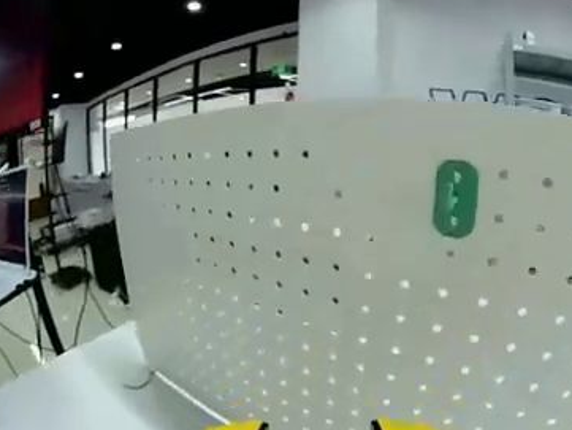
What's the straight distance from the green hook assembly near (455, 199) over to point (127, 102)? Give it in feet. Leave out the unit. 20.8
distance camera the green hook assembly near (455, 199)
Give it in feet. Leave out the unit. 0.6
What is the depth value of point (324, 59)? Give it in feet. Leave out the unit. 8.3
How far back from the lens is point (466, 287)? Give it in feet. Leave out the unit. 0.6
